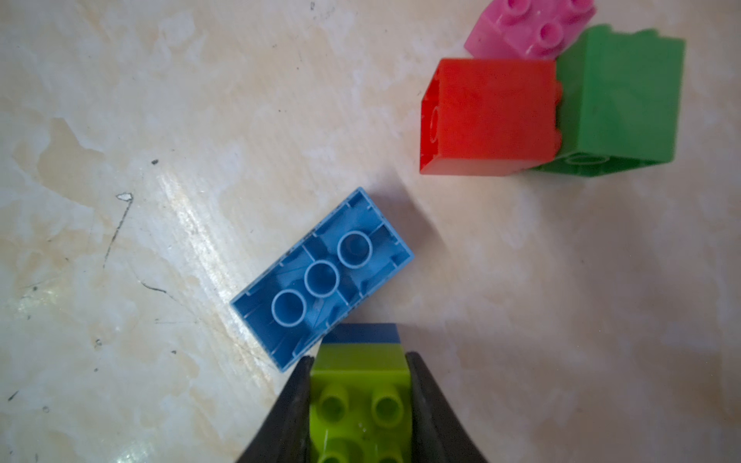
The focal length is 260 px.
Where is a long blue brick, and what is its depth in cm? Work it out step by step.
Pixel: (320, 277)
Edge pixels: (255, 337), (388, 221)
Size in pixels = √((388 - 255)² + (337 - 221)²) = 176 px
Physical size ≈ 6.3 cm
Depth = focal length × physical size / size in pixels = 260 × 6.3 / 176 = 9.3 cm
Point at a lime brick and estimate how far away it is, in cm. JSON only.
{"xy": [361, 408], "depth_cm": 7.9}
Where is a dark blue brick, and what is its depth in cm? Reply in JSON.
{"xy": [361, 333], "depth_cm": 10.8}
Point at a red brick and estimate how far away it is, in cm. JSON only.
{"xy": [489, 115], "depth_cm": 8.5}
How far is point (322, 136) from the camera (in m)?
0.117
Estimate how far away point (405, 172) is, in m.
0.116
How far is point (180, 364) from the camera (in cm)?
12.0
